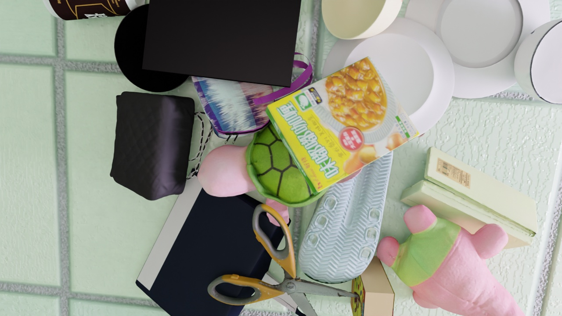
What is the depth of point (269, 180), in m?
0.55
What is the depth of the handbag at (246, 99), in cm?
59.1
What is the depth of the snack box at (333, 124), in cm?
54.2
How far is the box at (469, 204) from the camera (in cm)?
61.8
